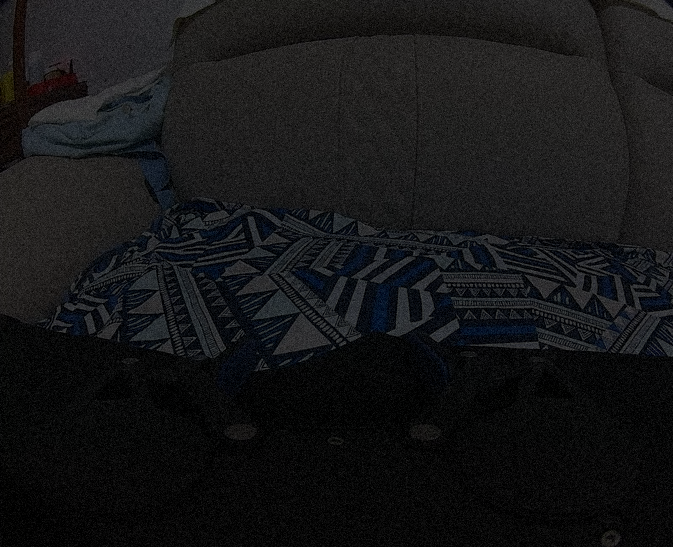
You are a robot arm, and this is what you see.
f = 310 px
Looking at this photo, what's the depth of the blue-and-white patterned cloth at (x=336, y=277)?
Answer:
About 236mm.
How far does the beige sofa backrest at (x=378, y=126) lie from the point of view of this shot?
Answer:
About 308mm.
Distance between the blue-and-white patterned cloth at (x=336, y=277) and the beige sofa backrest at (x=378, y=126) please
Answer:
About 178mm.
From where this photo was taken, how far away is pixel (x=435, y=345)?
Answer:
About 119mm.
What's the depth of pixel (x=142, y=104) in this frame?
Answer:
About 432mm.
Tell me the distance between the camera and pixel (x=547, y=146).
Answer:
About 270mm.
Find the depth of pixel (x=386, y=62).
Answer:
About 293mm.
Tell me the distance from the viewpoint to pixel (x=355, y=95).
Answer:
About 308mm.
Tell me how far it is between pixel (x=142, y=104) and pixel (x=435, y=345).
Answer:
About 592mm.
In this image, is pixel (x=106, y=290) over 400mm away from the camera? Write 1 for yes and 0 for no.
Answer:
0
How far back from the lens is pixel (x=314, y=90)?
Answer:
About 321mm.
